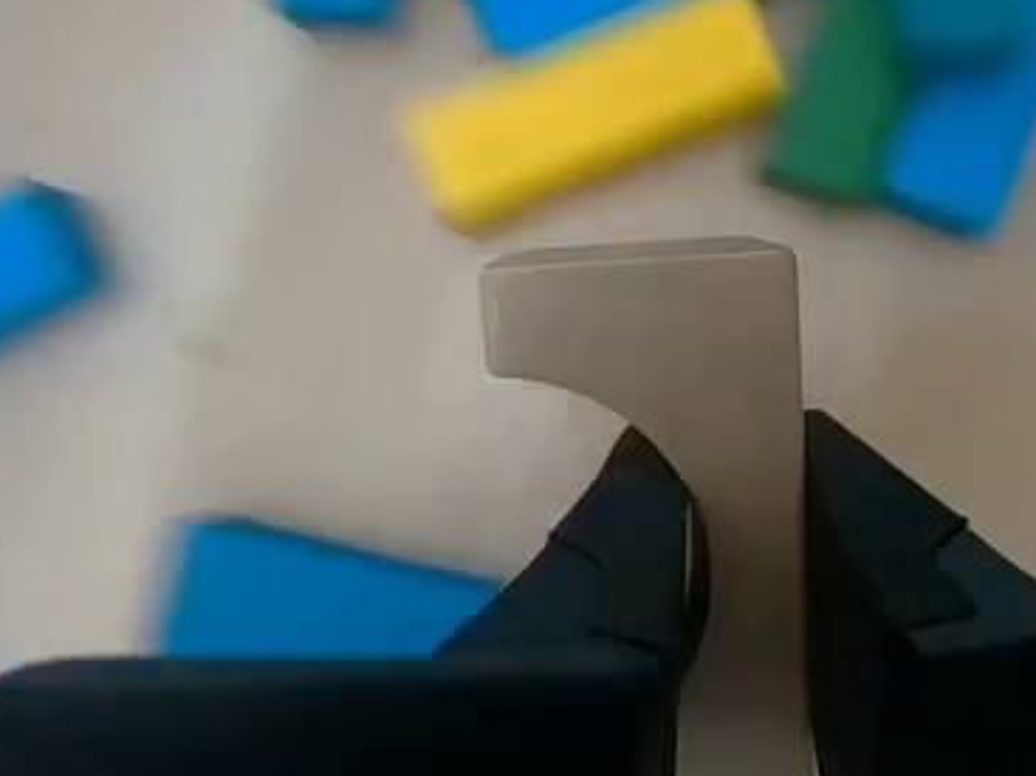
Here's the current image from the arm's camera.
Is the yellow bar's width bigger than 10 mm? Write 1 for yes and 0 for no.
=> 1
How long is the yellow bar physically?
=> It's about 74 mm long.
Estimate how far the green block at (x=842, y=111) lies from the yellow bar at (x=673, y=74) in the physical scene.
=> About 35 mm.
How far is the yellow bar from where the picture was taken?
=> About 183 mm from the camera.
